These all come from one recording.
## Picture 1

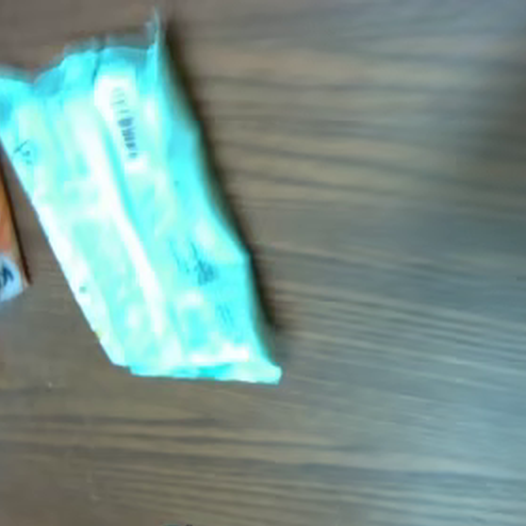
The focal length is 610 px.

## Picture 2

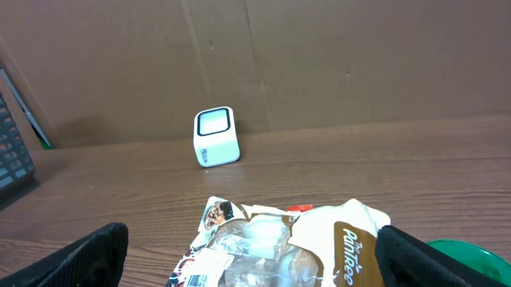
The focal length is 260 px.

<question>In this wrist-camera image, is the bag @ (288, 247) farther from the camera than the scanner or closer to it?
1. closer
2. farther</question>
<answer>1</answer>
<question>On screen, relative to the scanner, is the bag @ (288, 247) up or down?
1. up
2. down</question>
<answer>2</answer>
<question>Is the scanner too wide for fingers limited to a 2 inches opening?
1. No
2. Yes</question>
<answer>2</answer>
